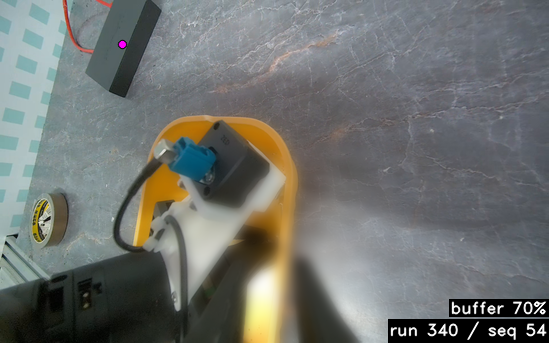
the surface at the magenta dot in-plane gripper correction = Left 26.0 cm; up 11.6 cm.
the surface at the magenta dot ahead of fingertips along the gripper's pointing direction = 31.9 cm.
